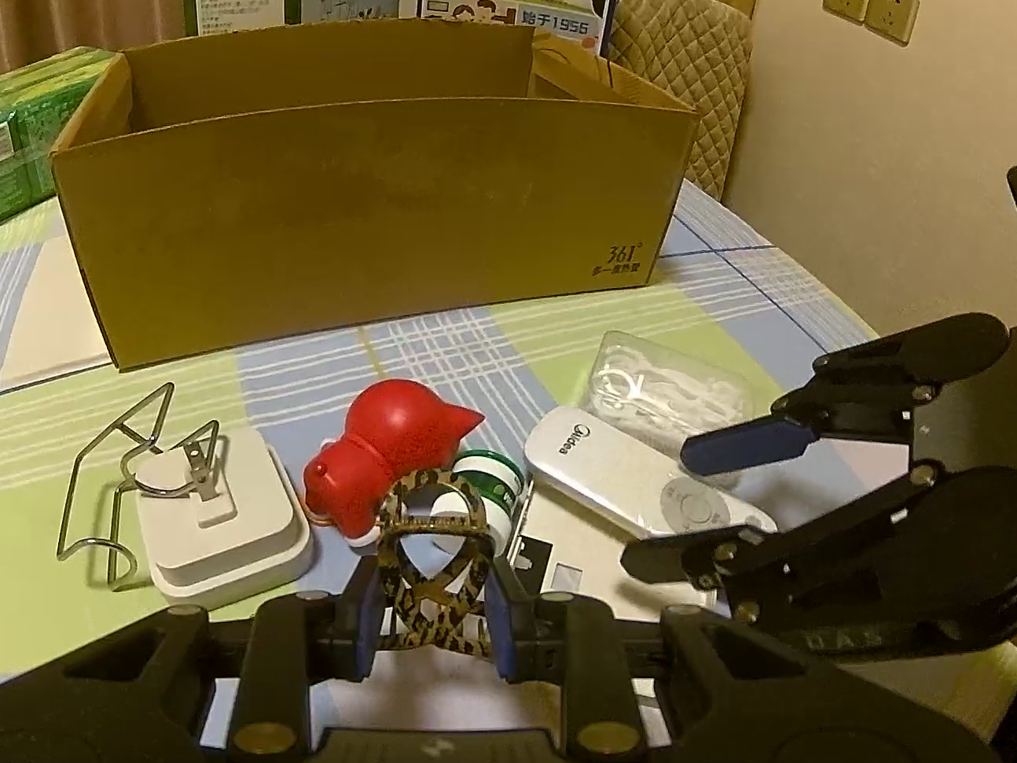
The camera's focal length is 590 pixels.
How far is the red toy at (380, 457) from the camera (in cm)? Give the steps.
Real size ≈ 6.4 cm
Endpoints: (330, 523), (432, 392)
Size in the image = √((432 − 330)² + (523 − 392)²) = 166 px
Distance from the camera = focal length × real size ÷ size in the image = 590 × 6.4 ÷ 166 = 22.7 cm
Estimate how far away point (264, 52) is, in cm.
35.2
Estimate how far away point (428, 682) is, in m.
0.192
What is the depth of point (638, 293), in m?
0.366
